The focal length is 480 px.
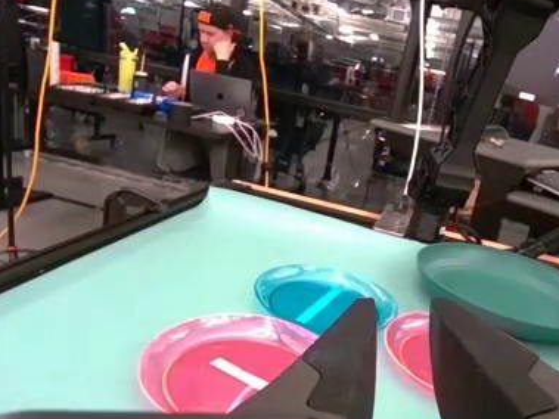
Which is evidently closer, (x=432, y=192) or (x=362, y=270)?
(x=362, y=270)

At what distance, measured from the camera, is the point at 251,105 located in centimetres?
229.3

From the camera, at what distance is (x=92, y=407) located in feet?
1.077

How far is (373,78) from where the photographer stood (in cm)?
328.4

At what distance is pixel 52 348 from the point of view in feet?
1.263

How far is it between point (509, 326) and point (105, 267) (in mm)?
428

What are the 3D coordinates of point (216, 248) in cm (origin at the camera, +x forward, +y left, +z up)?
(61.2, 7.6, -4.9)

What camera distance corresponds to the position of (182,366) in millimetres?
378

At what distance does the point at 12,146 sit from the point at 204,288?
8.992 feet

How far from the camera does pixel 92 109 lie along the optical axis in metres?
2.222

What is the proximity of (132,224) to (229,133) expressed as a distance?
149.3 cm

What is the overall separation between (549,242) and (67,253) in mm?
637

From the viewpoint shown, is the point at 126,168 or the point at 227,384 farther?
the point at 126,168

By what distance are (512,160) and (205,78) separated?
1.588 m

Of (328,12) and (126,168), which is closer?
(328,12)

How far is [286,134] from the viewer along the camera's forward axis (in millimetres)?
3435

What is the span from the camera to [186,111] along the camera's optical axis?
217.9 cm

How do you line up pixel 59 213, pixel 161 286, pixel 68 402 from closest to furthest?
pixel 68 402
pixel 161 286
pixel 59 213

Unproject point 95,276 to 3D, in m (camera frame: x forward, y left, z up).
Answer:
(0.503, 0.180, -0.067)

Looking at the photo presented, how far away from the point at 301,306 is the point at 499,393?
43.9cm

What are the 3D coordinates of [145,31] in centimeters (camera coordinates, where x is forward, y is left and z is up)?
(357.5, 91.6, 123.6)

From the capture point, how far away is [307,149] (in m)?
3.426

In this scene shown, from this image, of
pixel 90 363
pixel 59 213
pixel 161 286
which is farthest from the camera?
pixel 59 213
